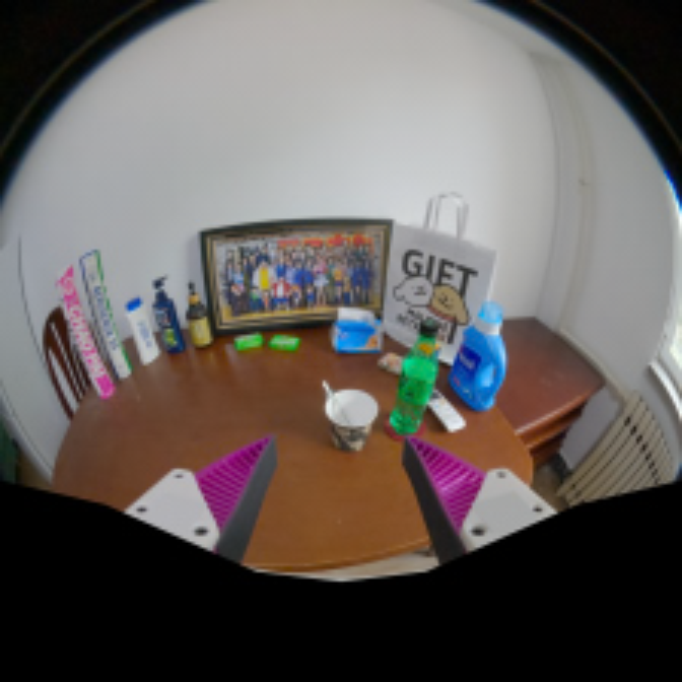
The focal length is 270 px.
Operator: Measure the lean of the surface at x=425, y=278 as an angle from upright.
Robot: 3°
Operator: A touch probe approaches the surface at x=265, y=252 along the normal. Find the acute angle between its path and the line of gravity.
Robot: 77°
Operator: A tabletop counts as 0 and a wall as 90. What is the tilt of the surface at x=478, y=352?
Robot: 87°
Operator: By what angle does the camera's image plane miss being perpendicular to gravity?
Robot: 58°
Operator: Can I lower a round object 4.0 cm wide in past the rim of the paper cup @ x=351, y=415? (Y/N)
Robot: Y
